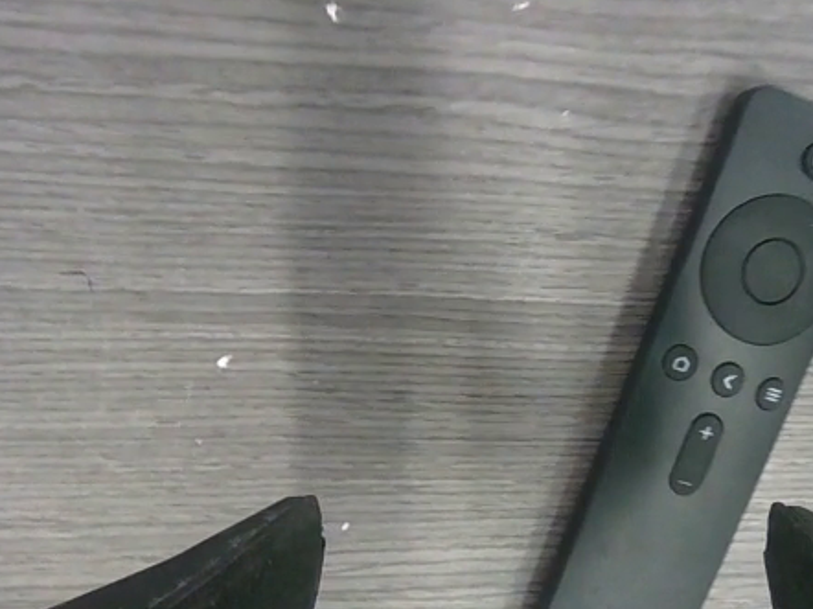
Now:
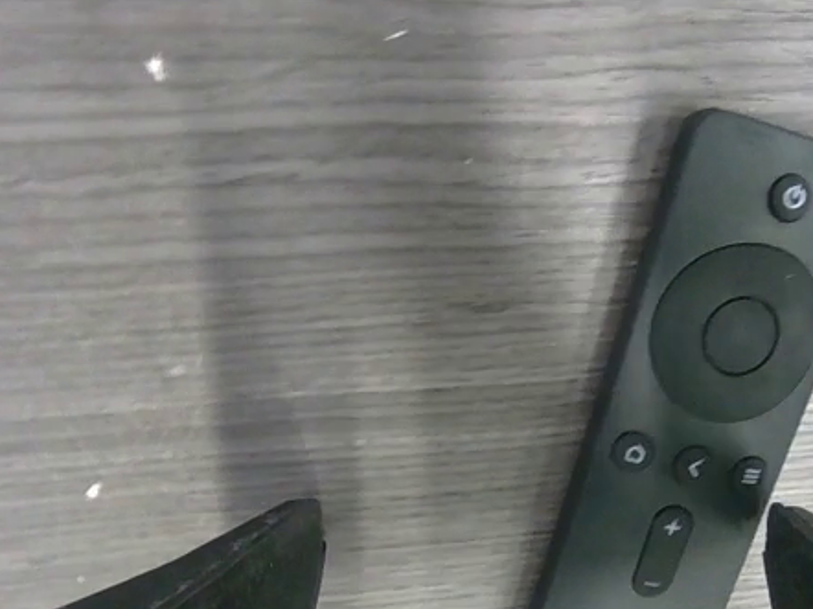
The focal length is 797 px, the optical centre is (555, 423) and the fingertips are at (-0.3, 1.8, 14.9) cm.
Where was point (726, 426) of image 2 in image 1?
[756, 348]
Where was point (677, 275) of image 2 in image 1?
[726, 215]
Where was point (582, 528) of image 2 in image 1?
[627, 436]
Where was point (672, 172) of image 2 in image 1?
[725, 136]
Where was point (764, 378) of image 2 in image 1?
[789, 309]
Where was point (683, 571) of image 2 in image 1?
[712, 473]
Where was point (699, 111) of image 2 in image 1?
[751, 89]
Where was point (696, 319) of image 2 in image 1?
[738, 253]
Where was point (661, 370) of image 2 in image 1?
[707, 294]
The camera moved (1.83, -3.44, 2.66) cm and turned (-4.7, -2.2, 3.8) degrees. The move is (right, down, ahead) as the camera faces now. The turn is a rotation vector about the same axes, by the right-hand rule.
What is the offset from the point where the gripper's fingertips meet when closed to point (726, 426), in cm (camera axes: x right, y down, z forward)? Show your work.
Same point in image 1: (756, 348)
Lens distortion: small
Corrected for the turn = (756, 348) rotated by (4.7, 2.2, -3.8) degrees = (784, 266)
Shift in y = 266 - 426 = -160 px
Pixels from centre = 266 - 423 = -157 px
Depth = (focal length × move down - pixels from centre × move ahead) / shift = (797 × (-3.44) - (-157) × 2.66) / (-160) = (-2741.68 - (-417.62)) / (-160) = -2324.06 / (-160) = 14.5 cm
Right of the camera = (x - centre x) × depth / focal length = (726 - 555) × 14.5 / 797 = 3.1 cm
Down from the camera = (y - centre y) × depth / focal length = (426 - 423) × 14.5 / 797 = 0.1 cm
Offset = (right, down, depth) - fingertips = (3.1, 0.1, 14.5) - (-0.3, 1.8, 14.9) = (3.4, -1.7, -0.4) cm
Is that point where the fingertips would close? maybe
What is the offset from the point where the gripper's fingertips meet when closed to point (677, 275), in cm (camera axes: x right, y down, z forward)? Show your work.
Same point in image 1: (726, 215)
Lens distortion: small
Corrected for the turn = (726, 215) rotated by (4.7, 2.2, -3.8) degrees = (746, 129)
Shift in y = 129 - 275 = -146 px
Pixels from centre = 129 - 423 = -294 px
Depth = (focal length × move down - pixels from centre × move ahead) / shift = (797 × (-3.44) - (-294) × 2.66) / (-146) = (-2741.68 - (-782.04)) / (-146) = -1959.64 / (-146) = 13.4 cm
Right of the camera = (x - centre x) × depth / focal length = (677 - 555) × 13.4 / 797 = 2.1 cm
Down from the camera = (y - centre y) × depth / focal length = (275 - 423) × 13.4 / 797 = -2.5 cm
Offset = (right, down, depth) - fingertips = (2.1, -2.5, 13.4) - (-0.3, 1.8, 14.9) = (2.4, -4.3, -1.5) cm
Is that point where the fingertips would close? no
